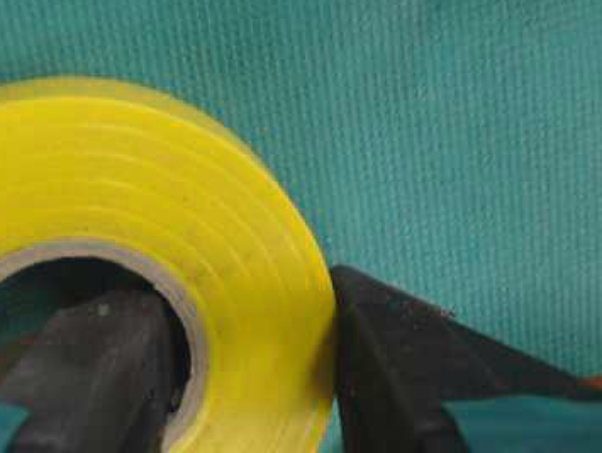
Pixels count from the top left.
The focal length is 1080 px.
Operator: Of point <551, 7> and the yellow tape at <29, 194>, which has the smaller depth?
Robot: The yellow tape at <29, 194>
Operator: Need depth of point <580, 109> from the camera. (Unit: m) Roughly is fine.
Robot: 0.17m
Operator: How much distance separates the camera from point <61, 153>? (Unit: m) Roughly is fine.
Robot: 0.13m
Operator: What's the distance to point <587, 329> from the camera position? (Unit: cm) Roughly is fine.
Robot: 18cm
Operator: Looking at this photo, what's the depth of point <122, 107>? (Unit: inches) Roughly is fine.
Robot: 5in
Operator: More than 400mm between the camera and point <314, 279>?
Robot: No
